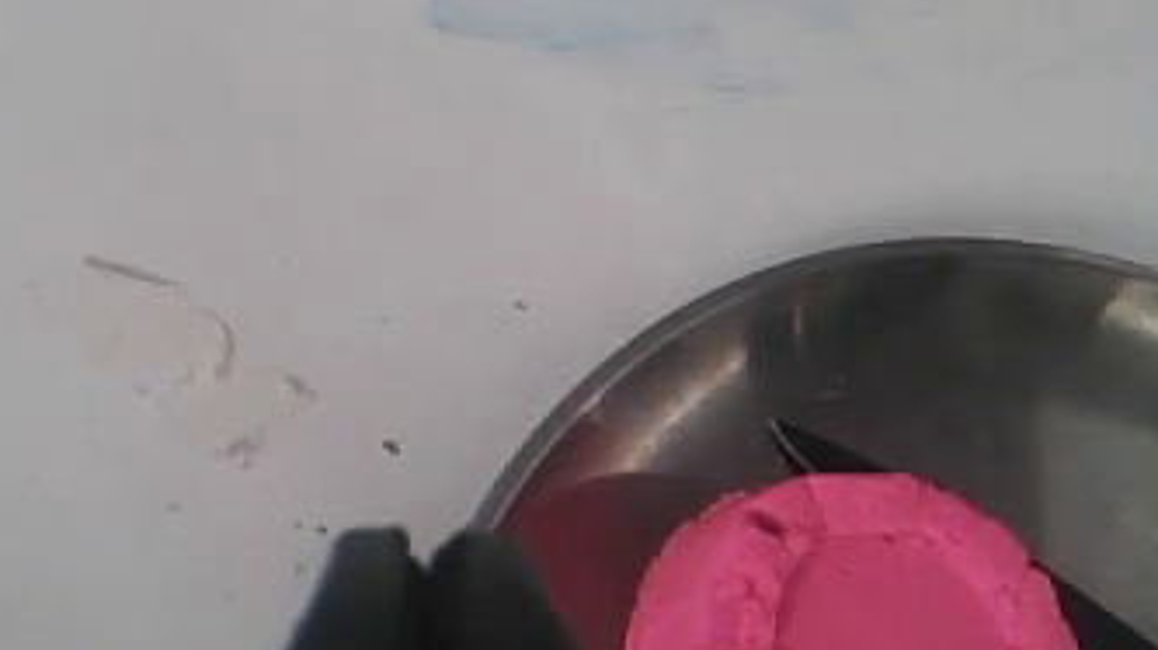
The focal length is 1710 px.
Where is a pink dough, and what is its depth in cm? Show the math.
Pixel: (839, 616)
Opposite edges: (642, 593), (1071, 636)
Apparent size = √((1071 − 642)² + (636 − 593)²) = 431 px
Actual size ≈ 6.9 cm
Distance from the camera = focal length × actual size ÷ apparent size = 1710 × 6.9 ÷ 431 = 27.4 cm
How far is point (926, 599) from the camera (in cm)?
28.0
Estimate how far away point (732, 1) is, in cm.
37.9
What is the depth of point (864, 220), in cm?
35.5
